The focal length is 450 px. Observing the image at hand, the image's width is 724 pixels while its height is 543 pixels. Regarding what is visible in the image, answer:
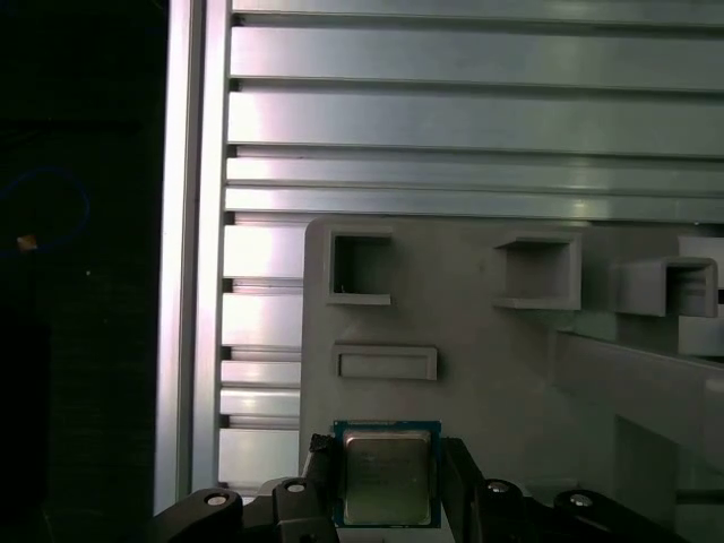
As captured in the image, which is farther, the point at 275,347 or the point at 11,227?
the point at 11,227

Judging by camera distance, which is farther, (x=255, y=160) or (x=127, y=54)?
(x=127, y=54)

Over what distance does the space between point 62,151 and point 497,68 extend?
1.210 metres

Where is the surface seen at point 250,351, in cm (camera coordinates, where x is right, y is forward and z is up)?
(-6.6, 26.5, -4.4)

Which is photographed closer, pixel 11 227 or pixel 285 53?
pixel 285 53

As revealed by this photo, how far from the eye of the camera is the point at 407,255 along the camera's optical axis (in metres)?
0.258

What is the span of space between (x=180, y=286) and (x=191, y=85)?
12.1cm

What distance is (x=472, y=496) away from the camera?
0.368 ft

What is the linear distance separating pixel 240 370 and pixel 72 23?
1.288 m

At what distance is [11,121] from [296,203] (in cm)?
124.8

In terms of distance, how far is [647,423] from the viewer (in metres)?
0.170

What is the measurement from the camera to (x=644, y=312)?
0.754 ft

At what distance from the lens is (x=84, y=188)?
3.666ft

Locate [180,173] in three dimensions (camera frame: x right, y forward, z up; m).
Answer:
(-0.108, 0.264, 0.061)

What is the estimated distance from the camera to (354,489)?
0.484 ft

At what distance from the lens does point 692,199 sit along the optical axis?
266mm

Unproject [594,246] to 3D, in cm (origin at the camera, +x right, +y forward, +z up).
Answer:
(13.5, 25.9, 1.8)

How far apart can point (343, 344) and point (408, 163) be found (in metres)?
0.113

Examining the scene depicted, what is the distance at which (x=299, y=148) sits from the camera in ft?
0.876

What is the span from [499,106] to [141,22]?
1.199 meters

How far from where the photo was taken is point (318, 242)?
25.8 centimetres
